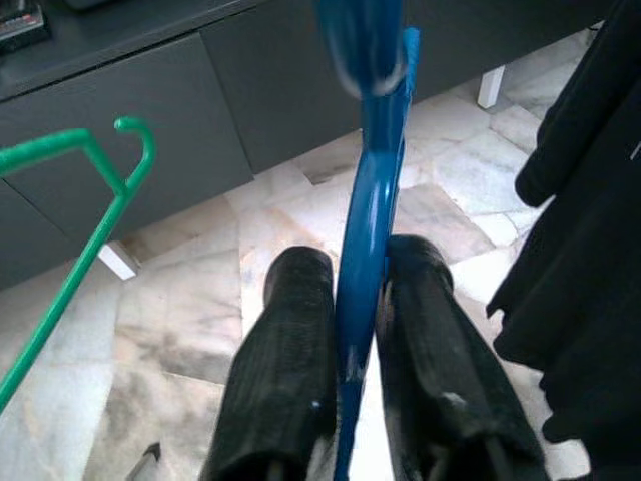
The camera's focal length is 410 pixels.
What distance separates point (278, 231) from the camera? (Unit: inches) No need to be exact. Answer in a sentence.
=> From where the picture was taken, point (278, 231) is about 40 in away.
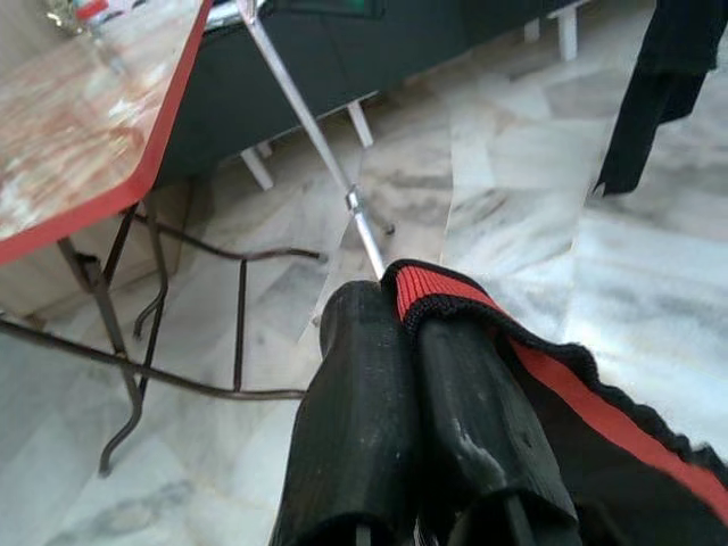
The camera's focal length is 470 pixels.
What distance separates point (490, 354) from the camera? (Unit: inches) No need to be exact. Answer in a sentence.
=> From where the picture was taken, point (490, 354) is about 3 in away.
